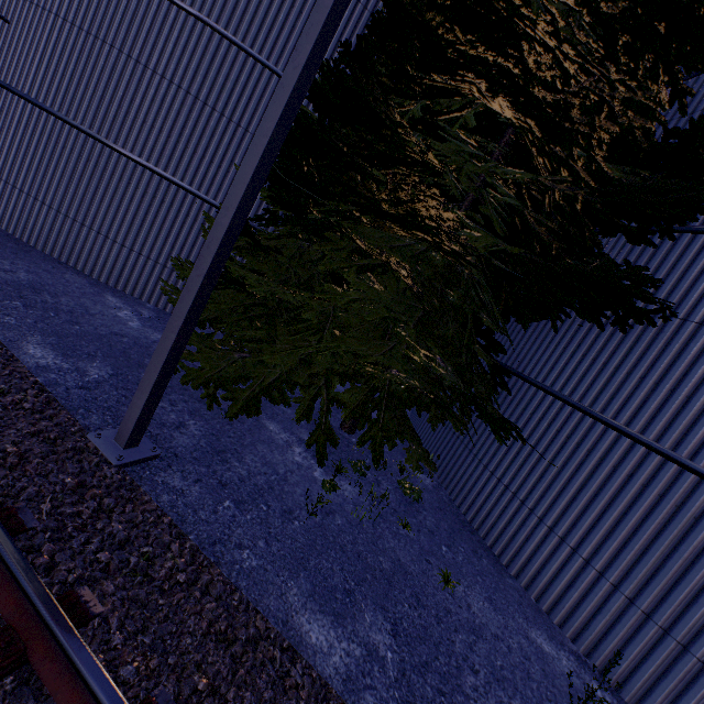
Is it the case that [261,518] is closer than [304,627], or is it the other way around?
[304,627]

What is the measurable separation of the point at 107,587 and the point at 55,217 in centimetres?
864

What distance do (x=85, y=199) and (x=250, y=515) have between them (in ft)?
26.3

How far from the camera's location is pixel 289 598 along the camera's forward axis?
124 inches

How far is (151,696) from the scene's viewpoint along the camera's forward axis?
6.28 feet

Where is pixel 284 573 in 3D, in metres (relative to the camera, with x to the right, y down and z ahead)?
(-0.65, 2.11, 3.36)

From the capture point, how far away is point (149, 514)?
311 cm

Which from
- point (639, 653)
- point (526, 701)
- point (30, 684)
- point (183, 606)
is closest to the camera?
point (30, 684)

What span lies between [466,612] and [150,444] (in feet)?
13.7

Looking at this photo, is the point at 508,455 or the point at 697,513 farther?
the point at 508,455

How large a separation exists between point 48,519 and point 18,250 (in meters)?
7.44

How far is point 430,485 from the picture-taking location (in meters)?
7.11

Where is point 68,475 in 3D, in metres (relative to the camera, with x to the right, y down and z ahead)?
(-2.40, 1.05, 2.98)

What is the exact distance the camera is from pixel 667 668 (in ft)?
13.3

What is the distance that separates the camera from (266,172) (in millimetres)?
3275

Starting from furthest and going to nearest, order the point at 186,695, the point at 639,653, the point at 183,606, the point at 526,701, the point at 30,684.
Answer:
the point at 639,653 > the point at 526,701 > the point at 183,606 > the point at 186,695 > the point at 30,684

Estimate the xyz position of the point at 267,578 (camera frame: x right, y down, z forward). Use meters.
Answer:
(-0.77, 2.07, 3.22)

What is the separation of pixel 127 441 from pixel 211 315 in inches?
149

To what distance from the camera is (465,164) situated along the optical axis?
4840 mm

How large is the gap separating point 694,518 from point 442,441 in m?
4.35

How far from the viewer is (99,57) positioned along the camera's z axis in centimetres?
724

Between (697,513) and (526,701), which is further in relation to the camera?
(697,513)

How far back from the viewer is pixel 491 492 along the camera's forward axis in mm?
6355
